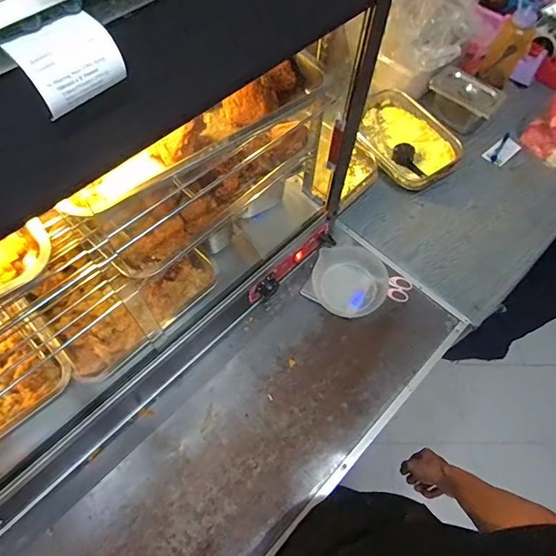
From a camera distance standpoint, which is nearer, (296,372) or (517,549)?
(517,549)

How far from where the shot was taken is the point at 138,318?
0.699 meters

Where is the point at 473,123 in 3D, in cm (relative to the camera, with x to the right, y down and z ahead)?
(49.3, -38.8, 104.7)

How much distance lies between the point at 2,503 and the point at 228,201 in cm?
58.2

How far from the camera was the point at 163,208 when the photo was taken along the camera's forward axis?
2.116ft

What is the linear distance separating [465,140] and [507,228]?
0.865ft

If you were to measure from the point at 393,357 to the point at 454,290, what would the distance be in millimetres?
221

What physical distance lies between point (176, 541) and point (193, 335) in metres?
0.355

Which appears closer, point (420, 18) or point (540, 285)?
point (420, 18)

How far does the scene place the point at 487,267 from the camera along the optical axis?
0.939m

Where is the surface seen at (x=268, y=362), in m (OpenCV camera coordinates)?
(-0.019, 0.168, 0.822)

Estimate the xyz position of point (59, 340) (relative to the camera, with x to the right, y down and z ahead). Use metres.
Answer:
(-0.351, 0.100, 0.663)

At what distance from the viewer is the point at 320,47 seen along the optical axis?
59.4 cm

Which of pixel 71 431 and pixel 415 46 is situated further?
pixel 415 46

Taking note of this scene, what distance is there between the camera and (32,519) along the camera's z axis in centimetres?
67.5

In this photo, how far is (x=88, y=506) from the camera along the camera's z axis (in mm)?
699

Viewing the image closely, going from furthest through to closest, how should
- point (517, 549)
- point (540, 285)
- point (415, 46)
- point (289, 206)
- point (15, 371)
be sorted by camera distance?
point (540, 285) → point (415, 46) → point (289, 206) → point (15, 371) → point (517, 549)

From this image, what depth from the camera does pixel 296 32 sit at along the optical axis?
1.347 ft

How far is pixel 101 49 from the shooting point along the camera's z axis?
26.5 centimetres

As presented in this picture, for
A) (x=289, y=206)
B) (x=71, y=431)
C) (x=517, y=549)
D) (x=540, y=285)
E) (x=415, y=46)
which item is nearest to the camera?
(x=517, y=549)

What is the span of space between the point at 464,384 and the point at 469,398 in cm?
5.5

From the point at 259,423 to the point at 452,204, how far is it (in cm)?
71.0

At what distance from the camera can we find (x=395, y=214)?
39.06 inches
